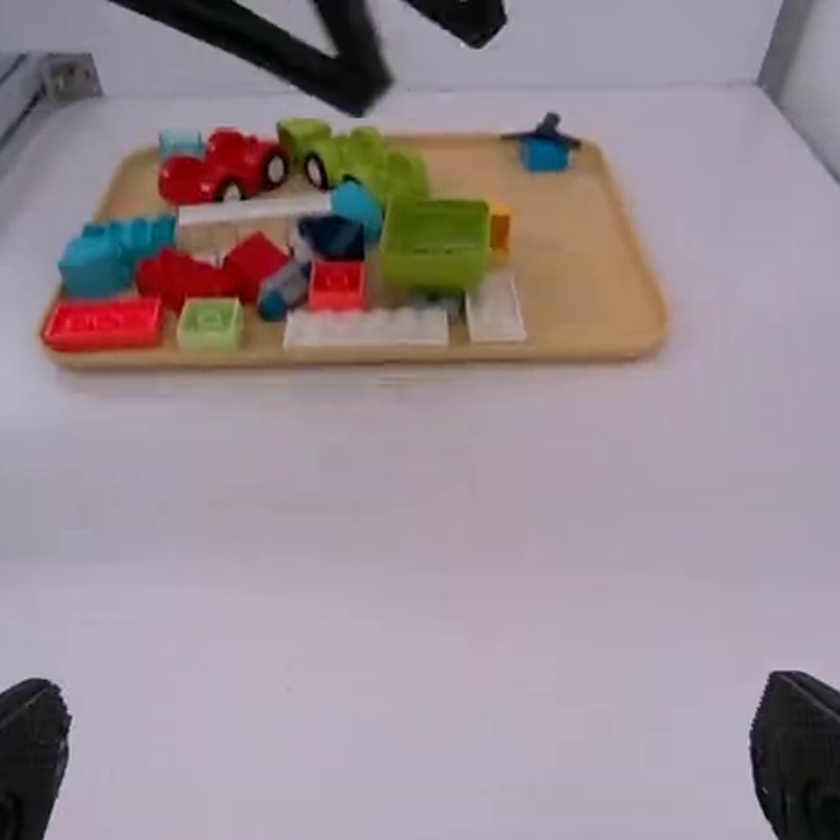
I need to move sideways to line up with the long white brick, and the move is 27 mm to the left.
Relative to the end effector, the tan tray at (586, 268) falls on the right.
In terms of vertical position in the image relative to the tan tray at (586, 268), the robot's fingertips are further down.
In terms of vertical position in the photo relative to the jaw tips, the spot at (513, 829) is further down.
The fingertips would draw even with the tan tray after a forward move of 417 mm.
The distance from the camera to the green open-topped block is 460 mm.
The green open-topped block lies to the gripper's right.
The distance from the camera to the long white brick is 425 mm.
